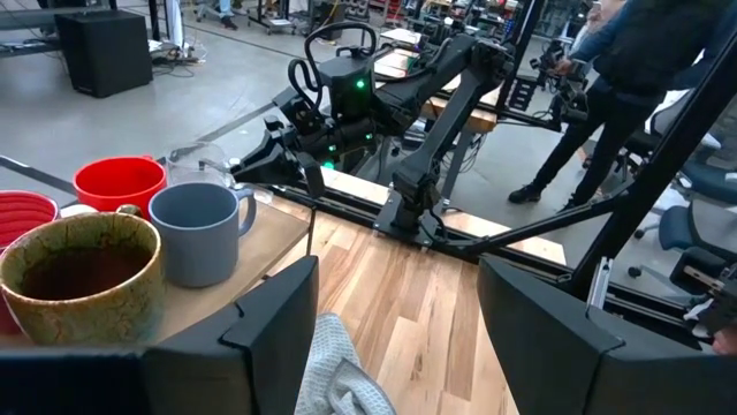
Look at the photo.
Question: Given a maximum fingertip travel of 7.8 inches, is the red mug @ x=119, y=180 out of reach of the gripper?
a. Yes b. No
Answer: a

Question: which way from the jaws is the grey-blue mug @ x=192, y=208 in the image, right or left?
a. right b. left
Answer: b

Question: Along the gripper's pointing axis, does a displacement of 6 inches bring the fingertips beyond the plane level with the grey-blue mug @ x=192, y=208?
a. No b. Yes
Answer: a

